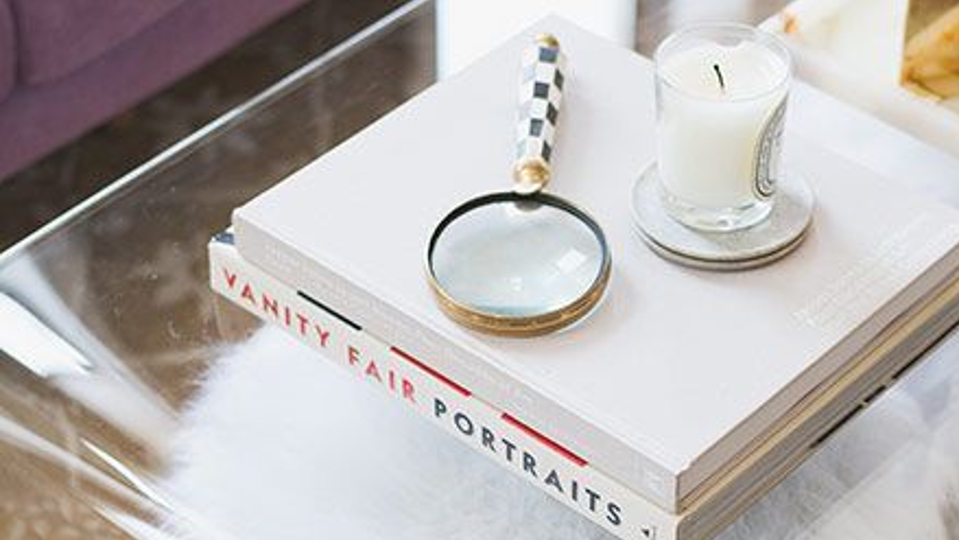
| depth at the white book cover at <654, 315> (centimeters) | 159 |
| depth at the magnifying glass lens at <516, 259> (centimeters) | 160 |
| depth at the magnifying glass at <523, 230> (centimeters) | 162 |
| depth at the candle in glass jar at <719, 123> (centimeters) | 159 |
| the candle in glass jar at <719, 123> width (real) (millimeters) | 57 |
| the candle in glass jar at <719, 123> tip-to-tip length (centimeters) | 9 |
